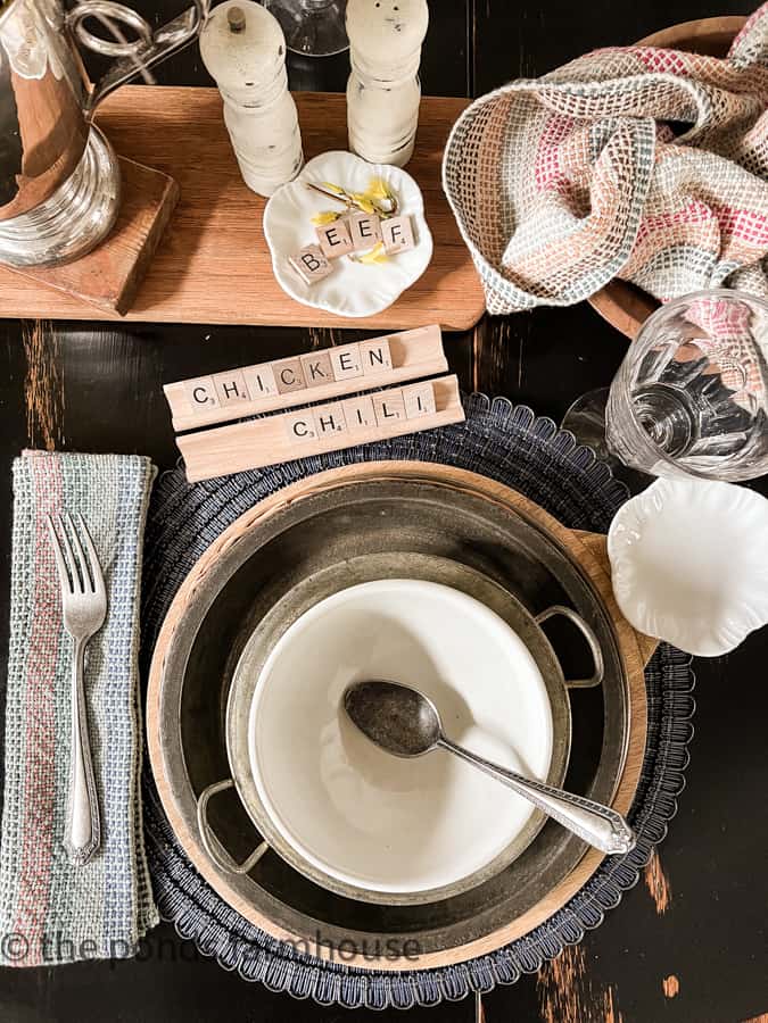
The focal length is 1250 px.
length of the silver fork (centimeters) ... 20.6
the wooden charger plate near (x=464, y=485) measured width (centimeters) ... 29.7
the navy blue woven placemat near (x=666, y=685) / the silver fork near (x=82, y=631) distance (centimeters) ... 35.7
